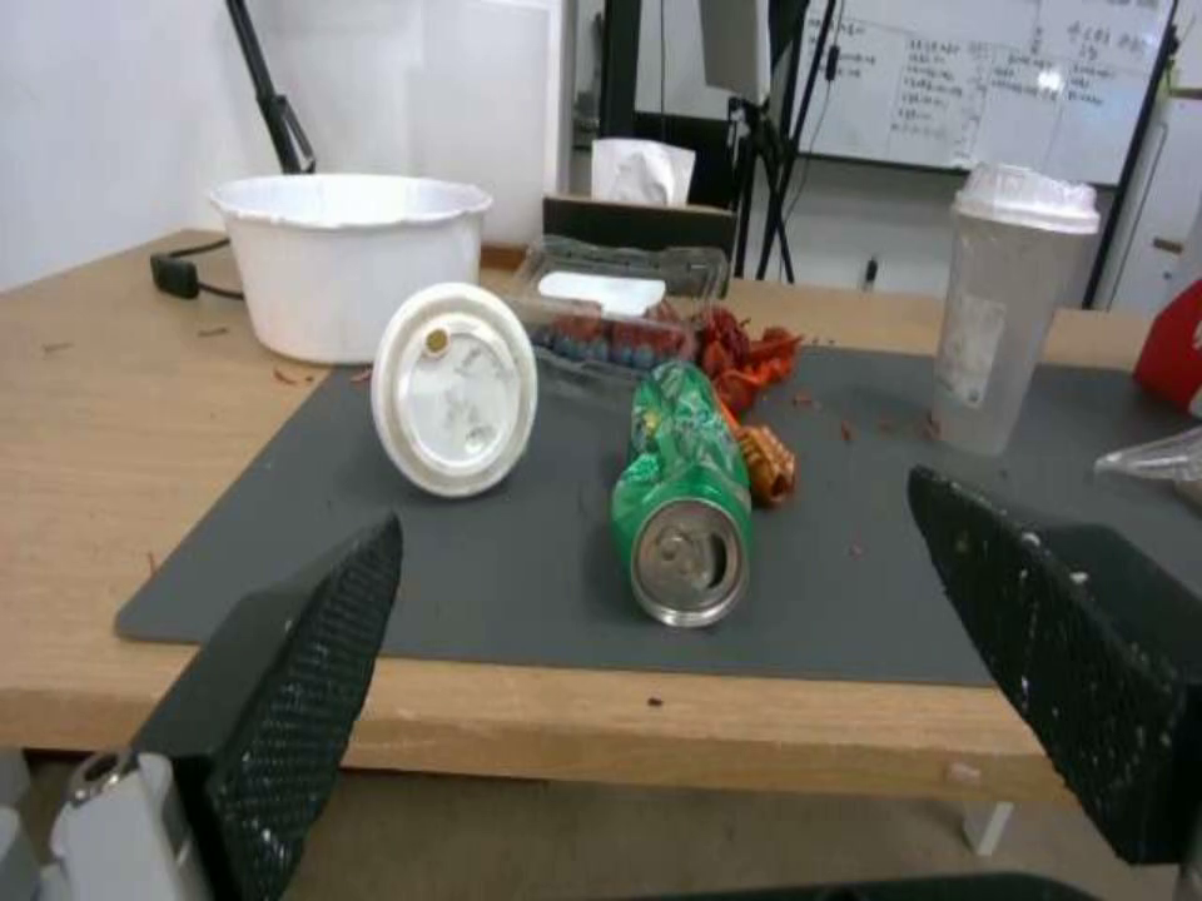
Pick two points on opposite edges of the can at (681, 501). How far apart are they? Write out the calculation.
Real span ≈ 13.6 cm
Edges: (681, 362), (681, 626)
Span in pixels = 626 - 362 = 264 px
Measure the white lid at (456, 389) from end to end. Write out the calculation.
Real span ≈ 8.9 cm
Edges: (372, 389), (536, 389)
Span in pixels = 536 - 372 = 164 px
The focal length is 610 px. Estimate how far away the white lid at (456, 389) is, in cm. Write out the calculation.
Depth = focal length · real span / span in pixels = 610 · 8.9 / 164 = 33.1 cm
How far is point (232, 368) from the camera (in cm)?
48.0
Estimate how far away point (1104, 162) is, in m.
2.474
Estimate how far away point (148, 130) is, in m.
0.774
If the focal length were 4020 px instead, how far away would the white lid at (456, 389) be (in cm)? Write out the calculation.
Depth = focal length · real span / span in pixels = 4020 · 8.9 / 164 = 218.2 cm
